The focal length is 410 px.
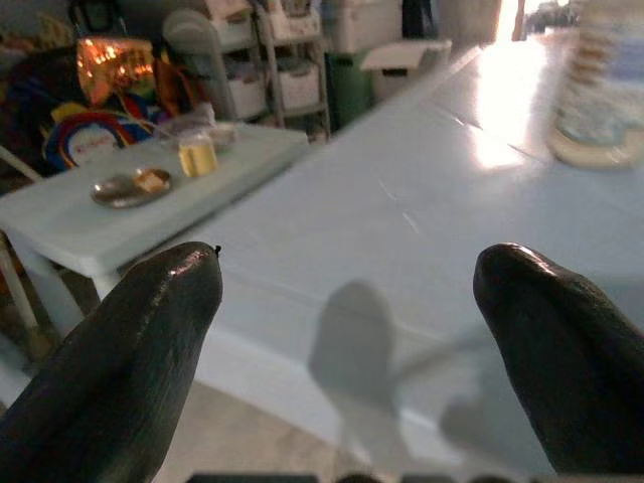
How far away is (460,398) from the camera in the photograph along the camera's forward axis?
0.13 meters

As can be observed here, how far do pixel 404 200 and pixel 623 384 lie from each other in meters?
0.19

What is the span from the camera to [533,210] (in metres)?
0.23

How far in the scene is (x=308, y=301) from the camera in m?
0.18

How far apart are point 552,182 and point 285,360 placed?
0.20m

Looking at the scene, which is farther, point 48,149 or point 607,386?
point 48,149

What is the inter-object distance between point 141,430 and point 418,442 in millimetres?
91

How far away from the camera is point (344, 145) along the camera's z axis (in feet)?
1.11

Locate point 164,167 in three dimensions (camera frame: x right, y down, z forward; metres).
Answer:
(-0.433, -0.196, 1.100)

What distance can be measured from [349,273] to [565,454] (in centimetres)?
12.5

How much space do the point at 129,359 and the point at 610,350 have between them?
2.87 inches

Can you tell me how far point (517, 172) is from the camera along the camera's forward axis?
0.27m

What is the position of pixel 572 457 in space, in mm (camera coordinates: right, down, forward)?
(42, 37, 69)

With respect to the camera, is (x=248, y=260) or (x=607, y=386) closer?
(x=607, y=386)

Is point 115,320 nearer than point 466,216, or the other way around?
point 115,320

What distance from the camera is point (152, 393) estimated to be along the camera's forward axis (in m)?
0.07

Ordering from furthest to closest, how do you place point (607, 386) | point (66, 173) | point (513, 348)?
point (66, 173) > point (513, 348) > point (607, 386)

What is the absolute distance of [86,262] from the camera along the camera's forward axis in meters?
0.76

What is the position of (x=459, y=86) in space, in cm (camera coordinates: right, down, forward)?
(16.0, -18.5, 49.1)

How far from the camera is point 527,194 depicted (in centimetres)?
24.2

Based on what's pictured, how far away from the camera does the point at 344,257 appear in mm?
202

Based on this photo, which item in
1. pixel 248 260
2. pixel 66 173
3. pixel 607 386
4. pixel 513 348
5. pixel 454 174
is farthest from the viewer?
pixel 66 173

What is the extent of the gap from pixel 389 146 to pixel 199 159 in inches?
30.74
